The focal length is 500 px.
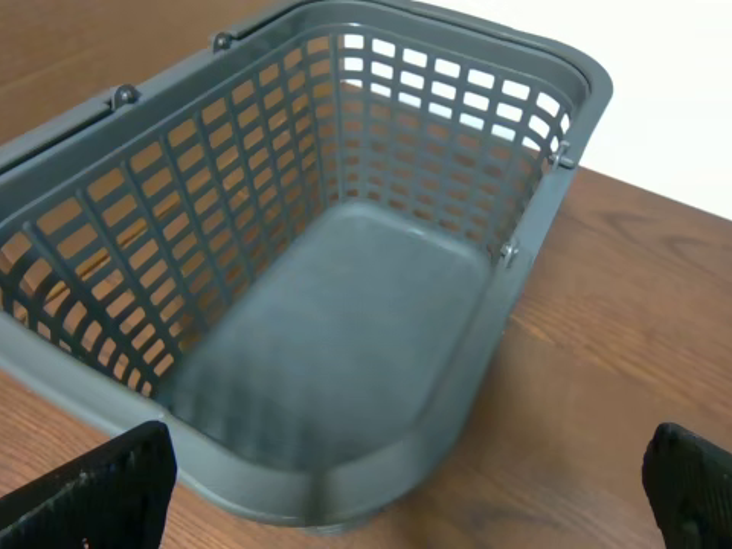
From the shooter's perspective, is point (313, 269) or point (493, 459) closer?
point (493, 459)

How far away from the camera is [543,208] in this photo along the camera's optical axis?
288mm

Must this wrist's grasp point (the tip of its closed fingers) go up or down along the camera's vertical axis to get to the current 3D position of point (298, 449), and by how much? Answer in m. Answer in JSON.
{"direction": "down", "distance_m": 0.123}

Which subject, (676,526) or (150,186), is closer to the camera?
(676,526)

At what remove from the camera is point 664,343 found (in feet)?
1.761

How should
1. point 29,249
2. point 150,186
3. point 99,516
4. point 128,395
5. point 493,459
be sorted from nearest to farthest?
point 99,516 → point 128,395 → point 29,249 → point 150,186 → point 493,459

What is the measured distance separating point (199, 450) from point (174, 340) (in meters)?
0.305

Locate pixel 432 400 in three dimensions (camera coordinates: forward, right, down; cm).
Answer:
(20.8, 2.8, 5.3)

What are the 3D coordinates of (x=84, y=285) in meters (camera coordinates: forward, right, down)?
(0.367, -0.199, 0.008)

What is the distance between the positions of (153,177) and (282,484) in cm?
30.2

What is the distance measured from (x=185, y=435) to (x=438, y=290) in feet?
1.315

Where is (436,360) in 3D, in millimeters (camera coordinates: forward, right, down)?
(507, 74, 89)

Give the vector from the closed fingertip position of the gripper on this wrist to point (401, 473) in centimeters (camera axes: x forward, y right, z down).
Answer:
(9.0, 0.7, 4.1)

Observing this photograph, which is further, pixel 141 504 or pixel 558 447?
pixel 558 447

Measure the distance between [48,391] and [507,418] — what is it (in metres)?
0.393

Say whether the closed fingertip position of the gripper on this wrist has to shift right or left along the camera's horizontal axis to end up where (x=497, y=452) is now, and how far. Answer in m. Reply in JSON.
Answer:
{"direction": "right", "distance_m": 0.119}

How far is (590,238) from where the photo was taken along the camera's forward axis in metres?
0.644

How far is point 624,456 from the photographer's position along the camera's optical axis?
1.498ft

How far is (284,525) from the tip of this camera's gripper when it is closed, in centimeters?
10.6

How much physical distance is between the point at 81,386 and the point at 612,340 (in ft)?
1.690

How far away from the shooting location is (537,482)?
1.451 ft

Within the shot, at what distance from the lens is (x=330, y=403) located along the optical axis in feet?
1.571

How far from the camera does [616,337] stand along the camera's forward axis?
0.543 m

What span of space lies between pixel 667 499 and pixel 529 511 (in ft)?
1.290

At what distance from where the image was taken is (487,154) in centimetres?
50.5

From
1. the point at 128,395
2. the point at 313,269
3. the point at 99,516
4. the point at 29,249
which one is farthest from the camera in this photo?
the point at 313,269

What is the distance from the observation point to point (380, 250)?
0.604 m
